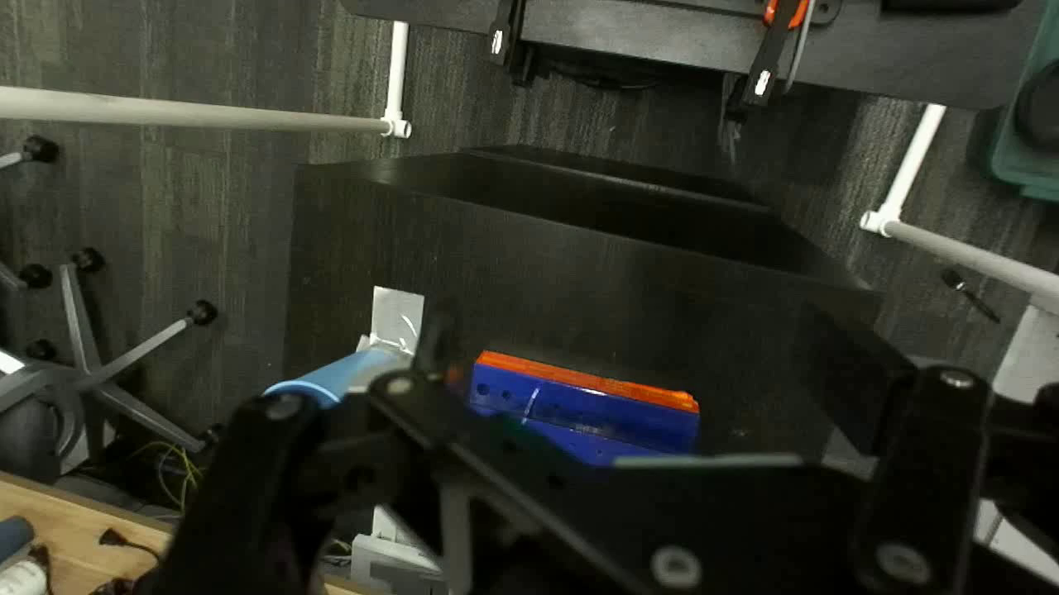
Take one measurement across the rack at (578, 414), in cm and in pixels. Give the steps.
Real size ≈ 19.1 cm
Edges: (469, 392), (696, 439)
Size in pixels = √((696 - 469)² + (439 - 392)²) = 232 px
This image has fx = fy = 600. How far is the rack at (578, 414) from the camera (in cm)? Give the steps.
Depth = focal length · real size / size in pixels = 600 · 19.1 / 232 = 49.4 cm
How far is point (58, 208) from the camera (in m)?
1.732
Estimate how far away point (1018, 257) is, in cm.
126.9
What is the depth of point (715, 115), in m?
1.314
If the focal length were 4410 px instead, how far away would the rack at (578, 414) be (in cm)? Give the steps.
Depth = focal length · real size / size in pixels = 4410 · 19.1 / 232 = 363.1 cm
